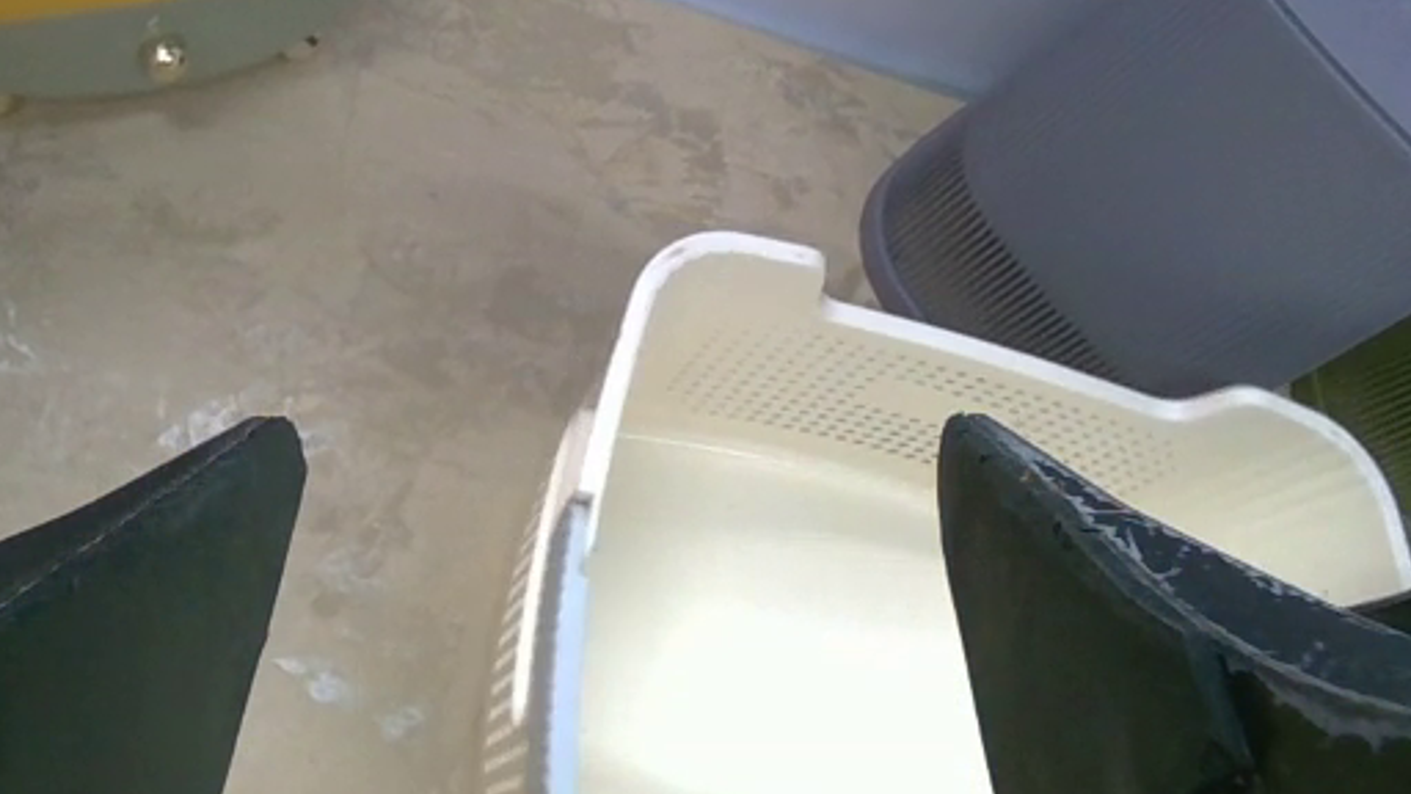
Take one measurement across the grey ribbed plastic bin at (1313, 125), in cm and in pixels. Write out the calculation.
Real size ≈ 19.8 cm
Opposite edges: (1109, 1), (1371, 335)
Apparent size = √((1371 - 1109)² + (335 - 1)²) = 424 px
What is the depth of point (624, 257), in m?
0.679
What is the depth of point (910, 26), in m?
0.790
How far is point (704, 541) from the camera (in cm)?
61.7
